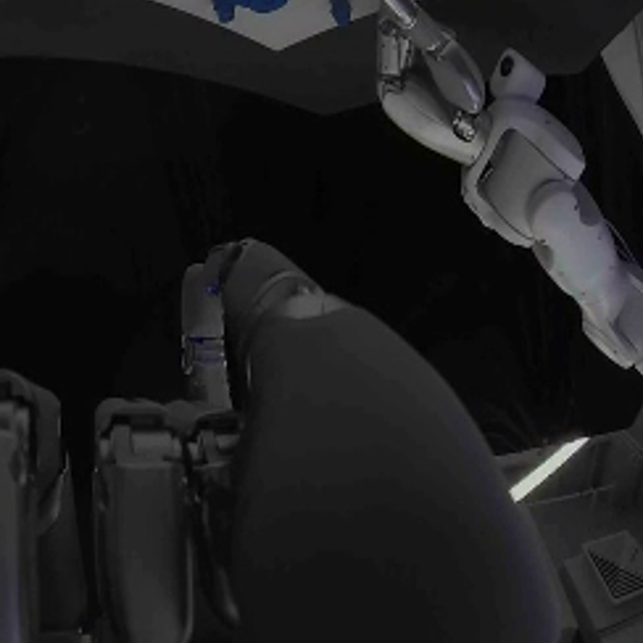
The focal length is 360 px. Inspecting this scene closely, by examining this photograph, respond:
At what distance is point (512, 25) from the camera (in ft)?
1.31

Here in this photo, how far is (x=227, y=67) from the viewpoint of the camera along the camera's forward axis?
1.533ft

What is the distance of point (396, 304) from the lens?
113.1cm

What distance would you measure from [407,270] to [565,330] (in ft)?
2.31

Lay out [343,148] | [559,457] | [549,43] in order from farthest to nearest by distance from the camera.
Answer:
1. [559,457]
2. [343,148]
3. [549,43]

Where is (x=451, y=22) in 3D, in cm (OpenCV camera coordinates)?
(18.1, -32.1, 40.3)

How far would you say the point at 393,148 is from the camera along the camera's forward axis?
1.00 m

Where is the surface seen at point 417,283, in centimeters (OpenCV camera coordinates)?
(30.9, -10.0, 112.1)

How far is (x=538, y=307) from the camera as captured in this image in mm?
1184

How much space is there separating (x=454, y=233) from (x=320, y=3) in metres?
0.86

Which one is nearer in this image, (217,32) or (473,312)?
(217,32)

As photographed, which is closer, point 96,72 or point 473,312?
point 96,72

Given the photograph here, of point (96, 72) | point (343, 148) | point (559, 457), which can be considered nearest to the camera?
point (96, 72)

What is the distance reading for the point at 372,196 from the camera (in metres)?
1.03

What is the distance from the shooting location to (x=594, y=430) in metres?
1.33

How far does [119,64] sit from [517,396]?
1460 mm

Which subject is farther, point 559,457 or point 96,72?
point 559,457

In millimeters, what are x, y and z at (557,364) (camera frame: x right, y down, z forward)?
(948, 117, 1252)

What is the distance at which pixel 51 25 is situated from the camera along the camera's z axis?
212mm

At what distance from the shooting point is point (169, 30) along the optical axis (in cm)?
31.2

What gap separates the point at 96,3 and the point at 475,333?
123.2cm

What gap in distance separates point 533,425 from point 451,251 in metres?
0.73

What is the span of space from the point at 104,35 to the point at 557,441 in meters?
1.77
